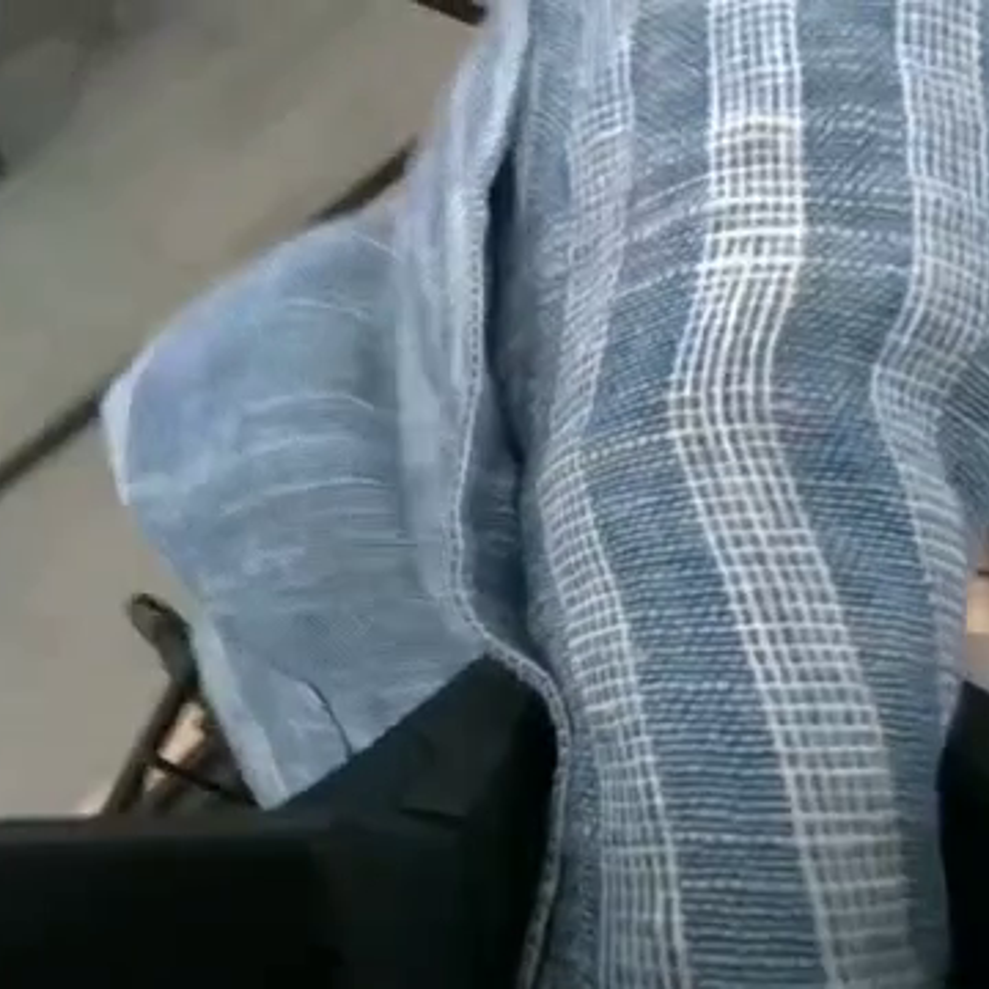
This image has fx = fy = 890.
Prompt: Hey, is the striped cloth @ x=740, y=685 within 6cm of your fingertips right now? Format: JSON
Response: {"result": true}

